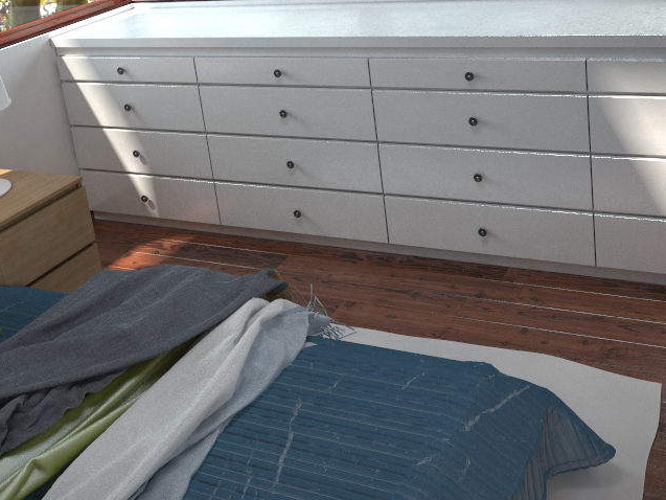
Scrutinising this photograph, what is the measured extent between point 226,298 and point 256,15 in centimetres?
169

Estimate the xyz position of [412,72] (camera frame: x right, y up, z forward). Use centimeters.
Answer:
(28, 62, 320)

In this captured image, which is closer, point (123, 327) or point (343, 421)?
point (343, 421)

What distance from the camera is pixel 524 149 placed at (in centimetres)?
316

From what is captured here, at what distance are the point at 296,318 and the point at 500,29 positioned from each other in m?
1.25

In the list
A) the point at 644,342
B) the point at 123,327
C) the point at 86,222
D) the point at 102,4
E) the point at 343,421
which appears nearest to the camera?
the point at 343,421

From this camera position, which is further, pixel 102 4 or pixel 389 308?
pixel 102 4

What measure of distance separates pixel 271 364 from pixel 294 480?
1.27 ft

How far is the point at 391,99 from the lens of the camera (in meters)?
3.28

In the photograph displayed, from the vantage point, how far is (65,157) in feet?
13.5

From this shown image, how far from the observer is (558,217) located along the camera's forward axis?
320 cm

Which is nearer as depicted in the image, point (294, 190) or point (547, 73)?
point (547, 73)

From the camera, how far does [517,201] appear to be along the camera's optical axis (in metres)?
3.24

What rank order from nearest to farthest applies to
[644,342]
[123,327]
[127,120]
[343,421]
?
[343,421] → [123,327] → [644,342] → [127,120]

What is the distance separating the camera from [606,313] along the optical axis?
306 centimetres

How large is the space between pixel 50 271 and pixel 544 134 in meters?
1.78

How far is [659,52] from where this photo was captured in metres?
2.81

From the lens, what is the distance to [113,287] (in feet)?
8.68

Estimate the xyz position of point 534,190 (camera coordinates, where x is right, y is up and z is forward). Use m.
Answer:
(0.70, 0.21, 3.19)

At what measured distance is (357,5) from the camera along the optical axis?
148 inches

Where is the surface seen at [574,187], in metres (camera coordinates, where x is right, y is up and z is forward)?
(0.82, 0.21, 3.12)

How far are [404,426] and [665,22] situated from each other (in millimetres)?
1611

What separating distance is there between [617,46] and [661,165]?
0.42 m
